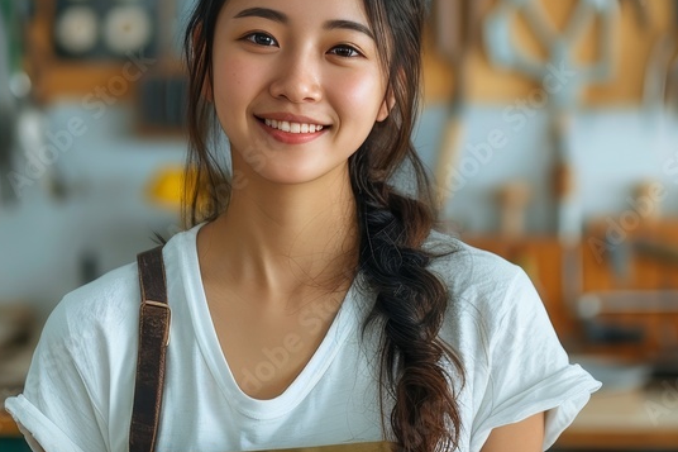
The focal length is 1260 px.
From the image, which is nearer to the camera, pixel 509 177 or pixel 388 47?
pixel 388 47

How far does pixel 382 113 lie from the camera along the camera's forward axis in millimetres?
1441

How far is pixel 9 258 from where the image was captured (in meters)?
3.22

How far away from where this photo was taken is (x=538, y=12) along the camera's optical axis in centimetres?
307

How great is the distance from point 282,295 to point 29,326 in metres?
1.91

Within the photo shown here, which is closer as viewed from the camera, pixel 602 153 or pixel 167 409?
pixel 167 409

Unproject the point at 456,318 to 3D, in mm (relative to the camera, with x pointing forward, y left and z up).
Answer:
(1392, -129, -102)

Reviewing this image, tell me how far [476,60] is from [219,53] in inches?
71.7

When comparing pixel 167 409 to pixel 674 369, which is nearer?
pixel 167 409

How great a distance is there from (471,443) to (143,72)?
1950 mm

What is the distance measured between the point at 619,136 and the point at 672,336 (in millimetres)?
504

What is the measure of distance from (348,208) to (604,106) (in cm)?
176

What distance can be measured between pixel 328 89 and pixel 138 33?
1.88 meters

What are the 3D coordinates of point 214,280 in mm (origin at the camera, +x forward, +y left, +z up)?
(1452, 143, -62)

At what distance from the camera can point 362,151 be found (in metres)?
1.52

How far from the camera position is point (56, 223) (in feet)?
10.5

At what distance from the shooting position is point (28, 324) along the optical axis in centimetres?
320

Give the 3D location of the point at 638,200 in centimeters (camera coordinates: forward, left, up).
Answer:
(309, -74, 6)

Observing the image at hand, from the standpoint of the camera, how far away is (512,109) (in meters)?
3.11

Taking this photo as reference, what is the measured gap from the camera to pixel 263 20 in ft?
4.37

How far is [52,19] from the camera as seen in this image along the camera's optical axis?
3.12m
